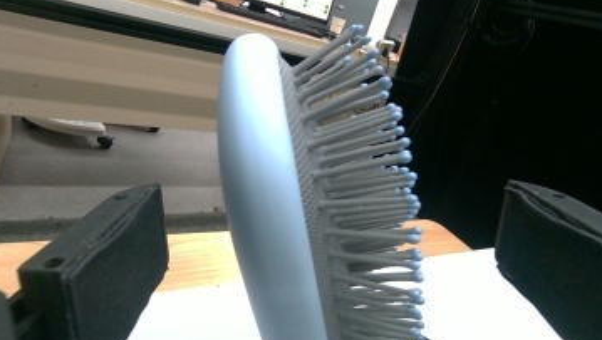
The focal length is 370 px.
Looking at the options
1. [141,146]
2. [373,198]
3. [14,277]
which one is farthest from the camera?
[141,146]

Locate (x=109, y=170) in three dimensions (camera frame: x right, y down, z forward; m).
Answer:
(-0.823, 0.000, 1.545)

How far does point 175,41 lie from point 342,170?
906 millimetres

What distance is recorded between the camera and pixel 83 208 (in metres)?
1.28

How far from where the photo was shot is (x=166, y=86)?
1.23 m

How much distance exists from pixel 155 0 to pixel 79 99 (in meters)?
0.39

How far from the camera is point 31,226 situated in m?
1.13

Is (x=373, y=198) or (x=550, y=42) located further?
(x=550, y=42)

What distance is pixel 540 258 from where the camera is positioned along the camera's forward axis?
0.08 meters

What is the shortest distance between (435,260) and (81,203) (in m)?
1.29

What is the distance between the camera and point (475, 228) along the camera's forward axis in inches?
54.25

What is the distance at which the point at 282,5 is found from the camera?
1580 millimetres

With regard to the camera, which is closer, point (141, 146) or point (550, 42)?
point (550, 42)

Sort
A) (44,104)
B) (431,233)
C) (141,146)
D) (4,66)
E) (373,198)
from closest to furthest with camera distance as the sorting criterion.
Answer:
(373,198), (431,233), (4,66), (44,104), (141,146)

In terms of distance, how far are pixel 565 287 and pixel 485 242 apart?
1428mm

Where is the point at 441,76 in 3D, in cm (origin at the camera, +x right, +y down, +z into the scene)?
(48.3, -32.2, 126.0)

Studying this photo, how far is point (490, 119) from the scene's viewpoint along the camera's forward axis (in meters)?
1.35

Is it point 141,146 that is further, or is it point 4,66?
point 141,146

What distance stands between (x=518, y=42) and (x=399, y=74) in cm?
39.5

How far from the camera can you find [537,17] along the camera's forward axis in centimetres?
112.7

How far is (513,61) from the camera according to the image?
126.8 cm

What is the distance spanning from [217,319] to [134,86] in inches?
43.58

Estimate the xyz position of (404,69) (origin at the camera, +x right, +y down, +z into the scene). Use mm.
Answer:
(366, -355, 1295)
